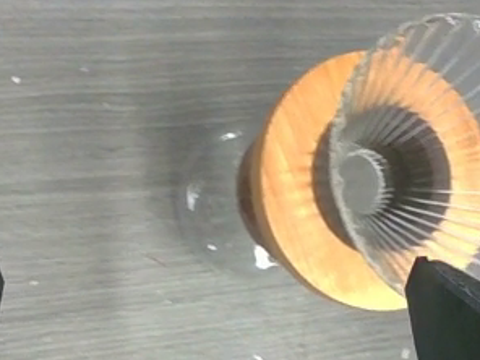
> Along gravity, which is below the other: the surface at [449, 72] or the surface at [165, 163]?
the surface at [165, 163]
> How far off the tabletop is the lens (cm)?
around 38.0 cm
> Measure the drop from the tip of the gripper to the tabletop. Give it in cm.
around 23.5 cm
